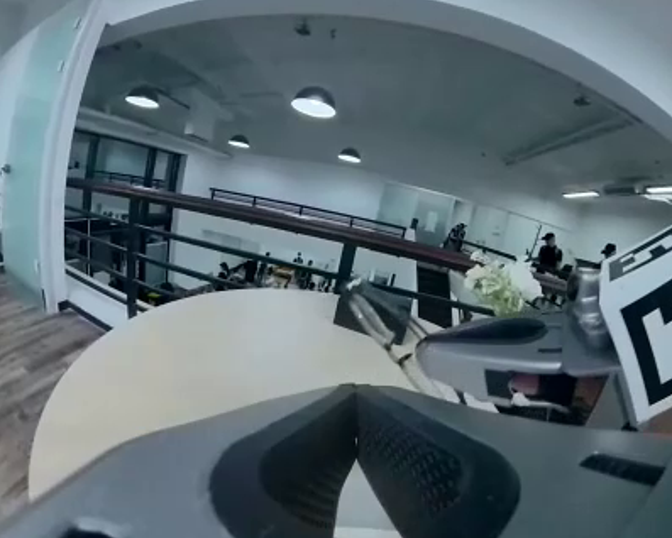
Check which of pixel (247, 65) and pixel (513, 88) is farther from the camera. -> pixel (247, 65)
how far is pixel (288, 254) from pixel (247, 65) in real life
Use m. Roughly is fine. Number only. -> 4.3
Quick one: depth of pixel (380, 144)? Use m. Roughly is fine. Number only. -> 5.9
Depth to pixel (324, 146), please. Use m. Roughly is fine. Number only. -> 6.1
Measure how far pixel (380, 144) and pixel (324, 146) are from each other. Use m. Roughly is fine. Number only. -> 1.4
